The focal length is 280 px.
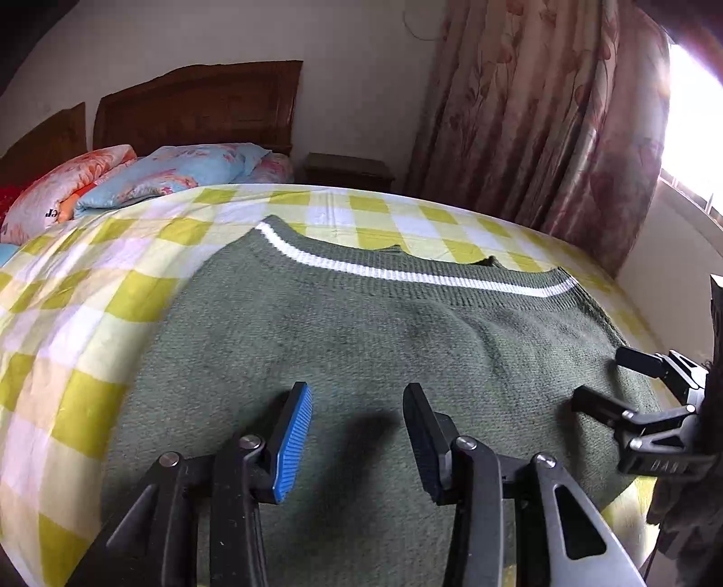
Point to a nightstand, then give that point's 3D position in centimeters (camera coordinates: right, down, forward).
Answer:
(348, 170), at (-3.7, -75.7, 130.8)

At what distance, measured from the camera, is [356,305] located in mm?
187

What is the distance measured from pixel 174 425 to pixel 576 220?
2.749ft

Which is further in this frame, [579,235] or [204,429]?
[579,235]

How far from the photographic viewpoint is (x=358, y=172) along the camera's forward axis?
1310mm

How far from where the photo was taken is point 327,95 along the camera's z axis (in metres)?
1.248

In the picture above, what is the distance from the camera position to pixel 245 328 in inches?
5.84

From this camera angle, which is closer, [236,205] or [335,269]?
[335,269]

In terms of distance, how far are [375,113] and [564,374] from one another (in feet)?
5.659

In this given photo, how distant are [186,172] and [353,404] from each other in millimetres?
884

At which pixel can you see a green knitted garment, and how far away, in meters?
[362,343], 0.160 meters

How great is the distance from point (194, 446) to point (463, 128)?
1.295 m

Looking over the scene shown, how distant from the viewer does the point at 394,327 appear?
0.579 feet

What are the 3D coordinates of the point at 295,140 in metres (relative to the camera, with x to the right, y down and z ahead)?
(-0.368, -1.075, 1.434)

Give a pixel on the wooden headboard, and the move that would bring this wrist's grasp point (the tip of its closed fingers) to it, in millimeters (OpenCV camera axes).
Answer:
(199,104), offset (-913, -1268, 946)

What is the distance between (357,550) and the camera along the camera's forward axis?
0.080 metres

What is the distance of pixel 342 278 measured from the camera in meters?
0.206

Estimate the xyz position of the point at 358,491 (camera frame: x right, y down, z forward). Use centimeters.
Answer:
(0.1, 7.3, 9.9)

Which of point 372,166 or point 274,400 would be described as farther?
point 372,166

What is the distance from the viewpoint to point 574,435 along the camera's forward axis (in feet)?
0.405
